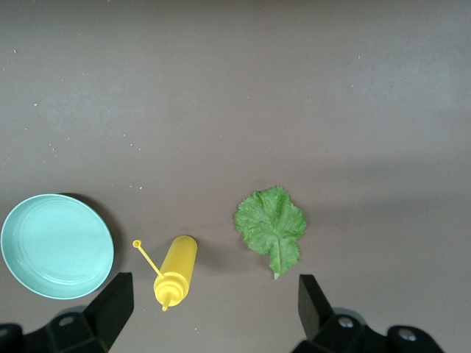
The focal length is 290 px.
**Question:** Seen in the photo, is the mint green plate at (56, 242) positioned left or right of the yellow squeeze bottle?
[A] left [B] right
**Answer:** A

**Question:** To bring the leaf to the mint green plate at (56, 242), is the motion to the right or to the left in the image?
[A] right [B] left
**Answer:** B

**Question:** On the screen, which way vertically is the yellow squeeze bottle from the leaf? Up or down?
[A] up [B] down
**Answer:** B

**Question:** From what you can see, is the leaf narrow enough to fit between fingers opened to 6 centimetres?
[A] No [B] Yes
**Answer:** A

